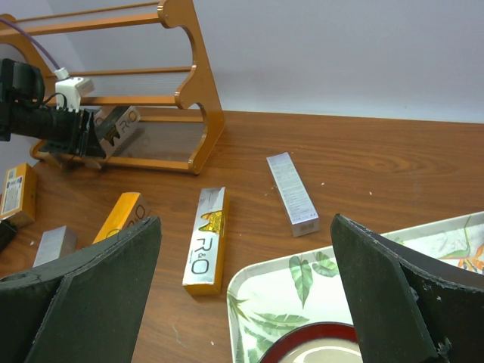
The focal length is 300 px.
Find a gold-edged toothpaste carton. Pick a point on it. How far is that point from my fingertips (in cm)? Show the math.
Where the fingertips would meet: pixel (245, 222), depth ≈ 14.9 cm
Gold-edged toothpaste carton: pixel (202, 277), depth ≈ 42.5 cm
Forward = object depth - fingertip depth = 42.5 - 14.9 = 27.6 cm
Right of the fingertips ≈ -6.4 cm
Down from the fingertips ≈ 11.3 cm
Straight-line distance = sqrt(forward^2 + right^2 + down^2) = sqrt(27.6^2 + (-6.4)^2 + 11.3^2) = 30.5 cm
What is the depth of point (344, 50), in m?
0.62
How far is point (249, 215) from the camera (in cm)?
53.9
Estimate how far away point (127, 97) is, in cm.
60.0
